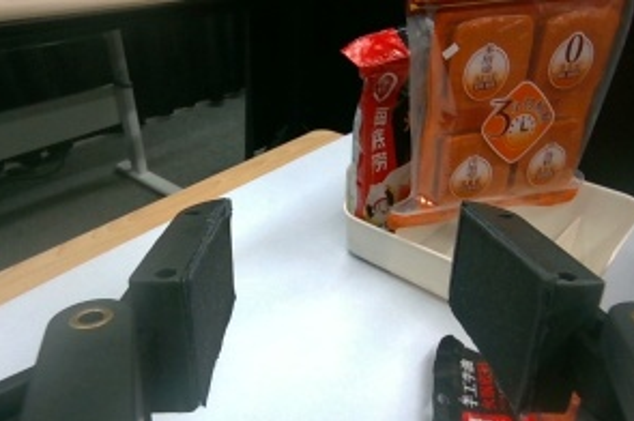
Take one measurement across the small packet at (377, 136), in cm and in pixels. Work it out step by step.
True span ~ 16.7 cm
Edge pixels: (375, 33), (380, 226)
Span in pixels = sqrt((380 - 375)**2 + (226 - 33)**2) = 193 px
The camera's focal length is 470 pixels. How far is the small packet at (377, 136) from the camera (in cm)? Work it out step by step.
Distance = focal length * true span / span in pixels = 470 * 16.7 / 193 = 40.7 cm
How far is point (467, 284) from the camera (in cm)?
10.4
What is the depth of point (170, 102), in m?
2.47
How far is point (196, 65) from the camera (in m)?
2.48
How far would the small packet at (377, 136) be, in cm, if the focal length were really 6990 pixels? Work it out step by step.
Distance = focal length * true span / span in pixels = 6990 * 16.7 / 193 = 604.8 cm
